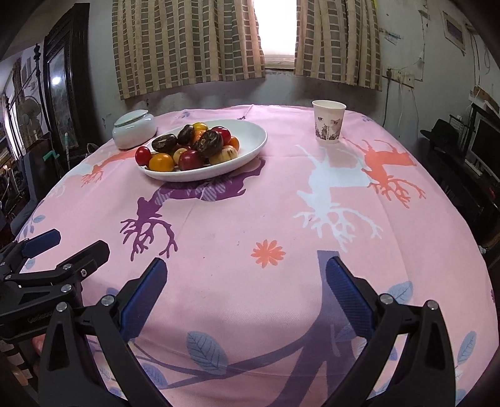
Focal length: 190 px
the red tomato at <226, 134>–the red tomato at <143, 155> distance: 0.139 m
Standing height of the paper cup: 0.081 m
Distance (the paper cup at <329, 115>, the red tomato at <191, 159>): 0.269 m
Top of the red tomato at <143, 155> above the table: 0.056 m
